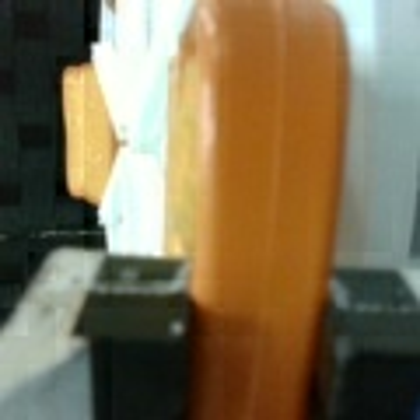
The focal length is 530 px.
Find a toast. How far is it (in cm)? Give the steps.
Location: (264, 201)
Edges: (202, 209), (335, 211)
Span in pixels = sqrt((335 - 202)^2 + (211 - 209)^2) = 133 px
Real span: about 1.4 cm
Depth = focal length * real span / span in pixels = 530 * 1.4 / 133 = 5.6 cm
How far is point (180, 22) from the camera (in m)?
0.142
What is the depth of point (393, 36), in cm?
9.0
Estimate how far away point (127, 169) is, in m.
0.213
